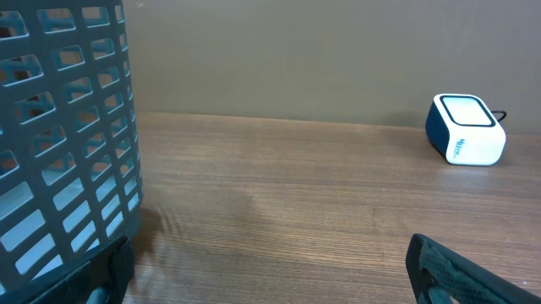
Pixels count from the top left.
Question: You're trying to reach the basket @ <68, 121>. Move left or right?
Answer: left

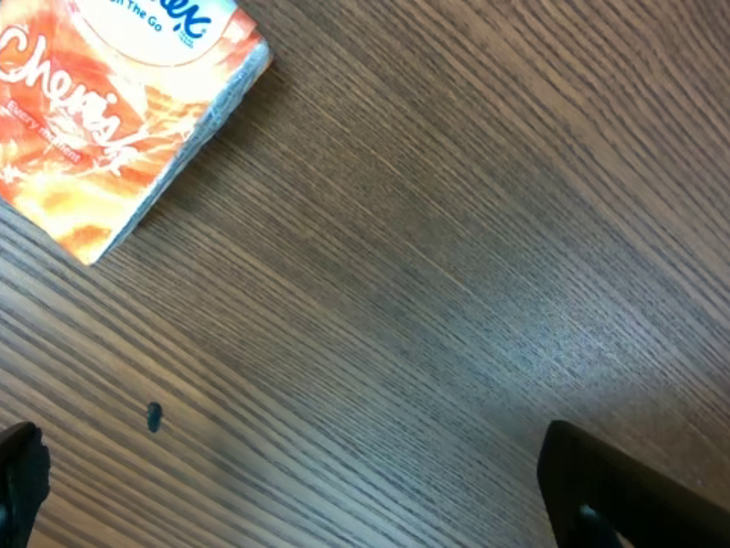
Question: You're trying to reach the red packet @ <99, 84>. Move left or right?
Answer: left

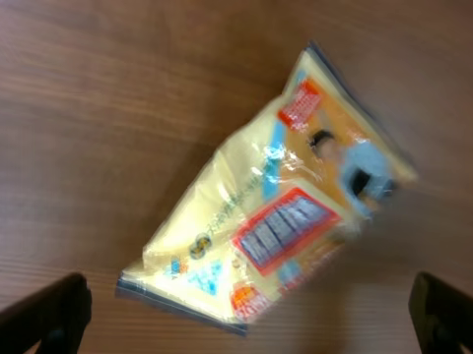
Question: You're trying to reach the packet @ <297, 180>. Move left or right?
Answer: right

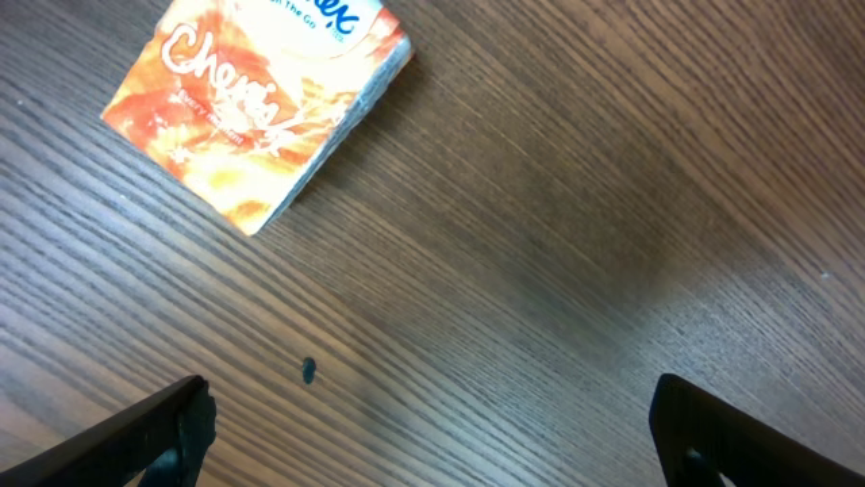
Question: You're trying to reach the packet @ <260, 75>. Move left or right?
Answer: left

